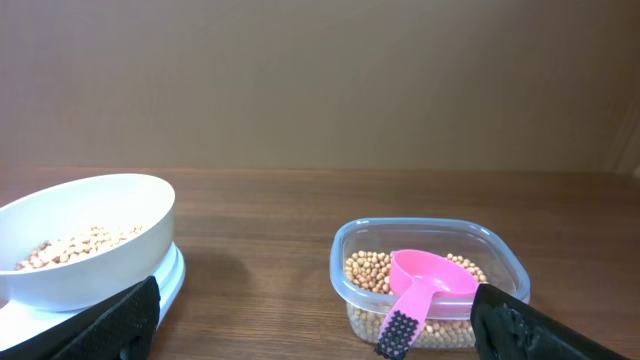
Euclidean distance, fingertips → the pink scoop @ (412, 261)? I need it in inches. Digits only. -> 9.6
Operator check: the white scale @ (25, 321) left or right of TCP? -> left
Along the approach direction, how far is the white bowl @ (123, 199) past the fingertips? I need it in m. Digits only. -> 0.262
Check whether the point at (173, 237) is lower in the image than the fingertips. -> nope
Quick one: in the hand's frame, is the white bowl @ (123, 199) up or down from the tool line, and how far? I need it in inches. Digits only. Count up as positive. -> -4.2
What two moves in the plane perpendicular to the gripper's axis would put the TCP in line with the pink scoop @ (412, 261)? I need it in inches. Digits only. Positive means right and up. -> [3.6, -5.2]
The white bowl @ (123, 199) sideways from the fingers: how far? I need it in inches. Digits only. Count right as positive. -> -9.0
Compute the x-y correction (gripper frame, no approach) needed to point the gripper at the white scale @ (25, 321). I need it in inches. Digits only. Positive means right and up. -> [-9.9, -6.1]
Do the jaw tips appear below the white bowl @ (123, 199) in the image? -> yep
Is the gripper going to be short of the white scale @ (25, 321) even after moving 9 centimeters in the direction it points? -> yep
